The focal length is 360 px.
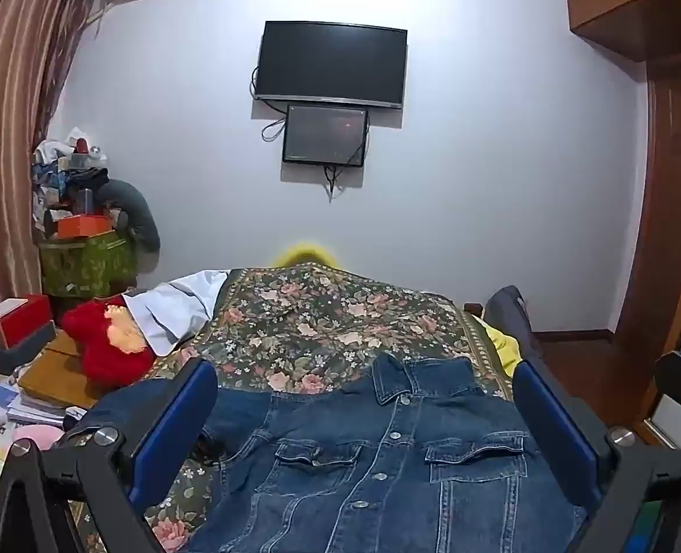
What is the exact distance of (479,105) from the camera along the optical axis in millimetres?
1648

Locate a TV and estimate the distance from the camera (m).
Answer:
[329, 64], 1.542 m

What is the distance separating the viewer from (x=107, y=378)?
0.608m

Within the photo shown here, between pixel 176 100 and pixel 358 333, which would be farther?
pixel 176 100

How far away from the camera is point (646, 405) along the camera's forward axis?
1.028 meters

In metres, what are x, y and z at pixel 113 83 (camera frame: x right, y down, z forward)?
(-1.375, -1.111, 1.566)

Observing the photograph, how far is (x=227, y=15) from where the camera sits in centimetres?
149.4

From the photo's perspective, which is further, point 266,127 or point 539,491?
point 266,127

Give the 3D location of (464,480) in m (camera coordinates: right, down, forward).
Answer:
(0.127, 0.220, 0.318)

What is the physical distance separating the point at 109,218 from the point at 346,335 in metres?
1.483

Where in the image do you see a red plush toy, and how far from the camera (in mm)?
[103,345], 646 mm

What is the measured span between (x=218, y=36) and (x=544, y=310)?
99.44 inches

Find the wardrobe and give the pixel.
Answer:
(671,212)

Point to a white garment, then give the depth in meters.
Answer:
(179, 310), 0.882 meters

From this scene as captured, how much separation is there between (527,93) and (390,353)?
1773 millimetres

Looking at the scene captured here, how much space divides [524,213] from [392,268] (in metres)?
0.829

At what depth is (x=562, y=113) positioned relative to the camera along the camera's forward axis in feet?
5.389

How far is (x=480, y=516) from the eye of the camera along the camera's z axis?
0.861ft

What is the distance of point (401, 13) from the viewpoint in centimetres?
150.6

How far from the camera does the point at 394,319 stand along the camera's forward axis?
0.906 meters

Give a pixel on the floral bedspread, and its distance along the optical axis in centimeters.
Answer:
(318, 321), 96.3 centimeters

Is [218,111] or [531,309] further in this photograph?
[531,309]

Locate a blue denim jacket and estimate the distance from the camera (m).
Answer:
(381, 489), 0.341 m
